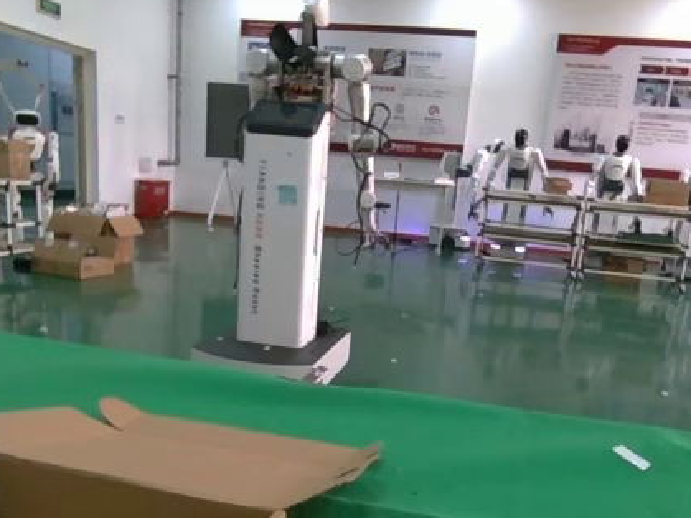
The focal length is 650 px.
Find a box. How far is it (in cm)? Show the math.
Location: (665, 193)
Edges: (649, 190), (688, 195)
Size in the image = √((688 - 649)² + (195 - 190)²) = 39 px
Physical size ≈ 33.7 cm
Depth = focal length · physical size / size in the image = 650 · 33.7 / 39 = 561.7 cm
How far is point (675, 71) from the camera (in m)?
5.946
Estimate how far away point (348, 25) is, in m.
6.371
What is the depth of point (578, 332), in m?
4.289
